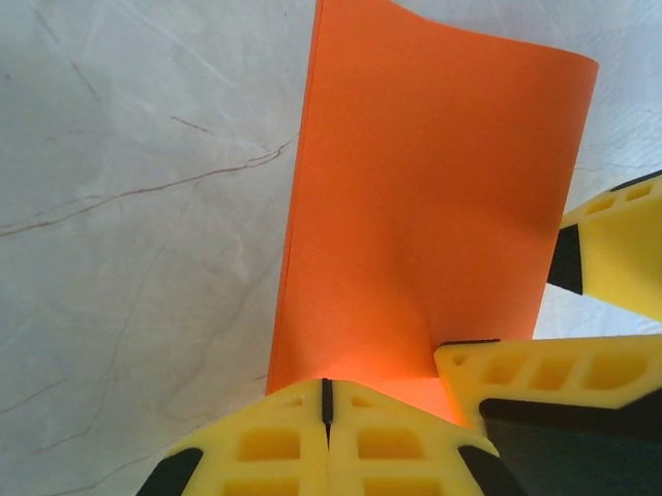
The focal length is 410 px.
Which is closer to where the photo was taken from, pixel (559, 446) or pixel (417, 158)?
pixel (559, 446)

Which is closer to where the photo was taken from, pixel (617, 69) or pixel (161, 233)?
pixel (161, 233)

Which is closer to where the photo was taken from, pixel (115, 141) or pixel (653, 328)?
pixel (115, 141)

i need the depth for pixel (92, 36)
approximately 60mm

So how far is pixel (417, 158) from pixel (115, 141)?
approximately 69mm

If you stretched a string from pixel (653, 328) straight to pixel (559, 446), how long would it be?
approximately 304mm

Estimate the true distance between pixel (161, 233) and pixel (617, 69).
approximately 190mm

